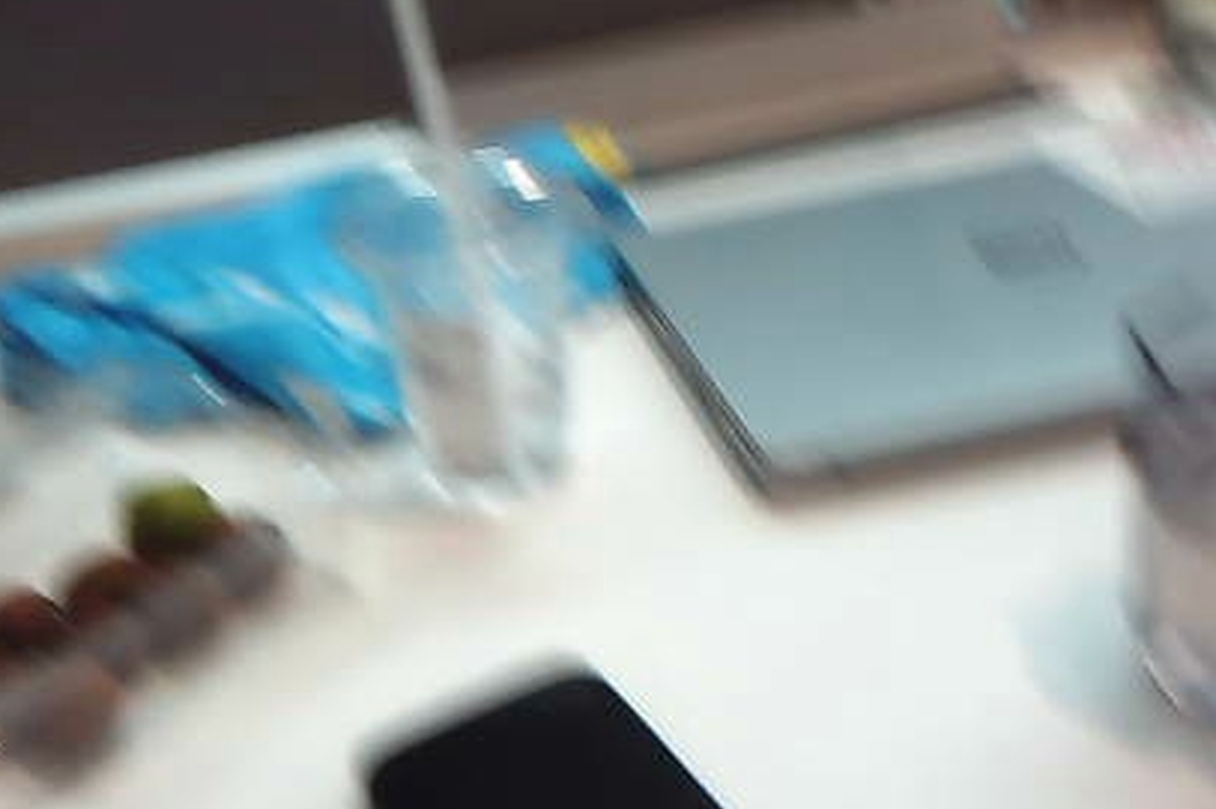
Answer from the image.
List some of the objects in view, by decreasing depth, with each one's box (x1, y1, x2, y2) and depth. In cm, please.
1. clear glass cup: [341, 158, 568, 507]; 46.9 cm
2. brown round candy: [197, 516, 293, 606]; 45.9 cm
3. brown round candy: [63, 552, 164, 627]; 45.2 cm
4. brown round candy: [143, 561, 233, 660]; 42.8 cm
5. brown round candy: [78, 606, 158, 684]; 40.9 cm

